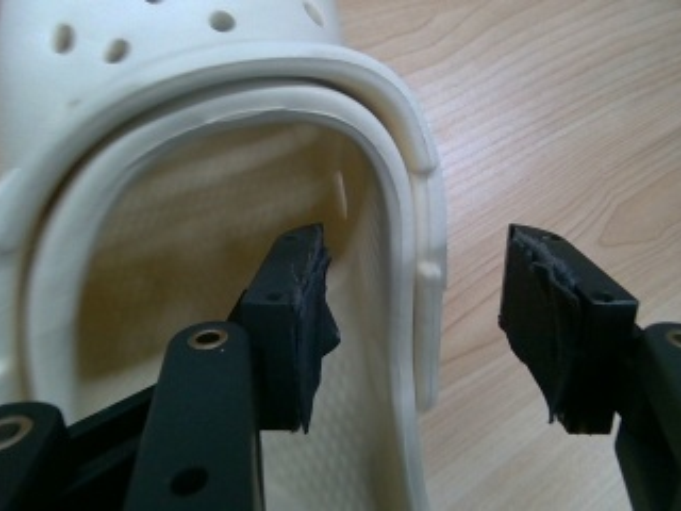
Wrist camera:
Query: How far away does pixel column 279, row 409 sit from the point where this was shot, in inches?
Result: It's about 3.0 in away.
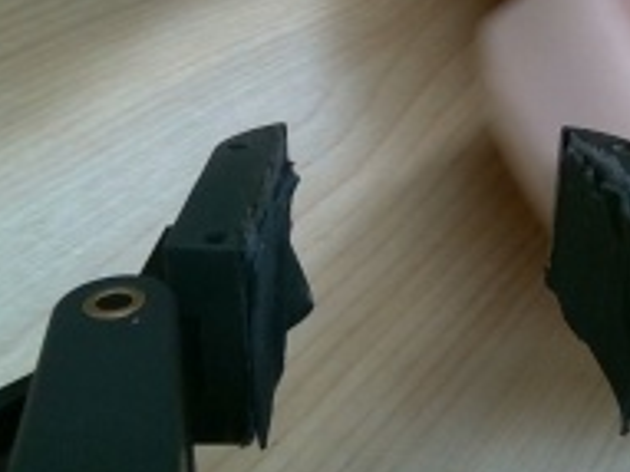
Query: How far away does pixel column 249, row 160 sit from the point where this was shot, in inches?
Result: It's about 3.8 in away.
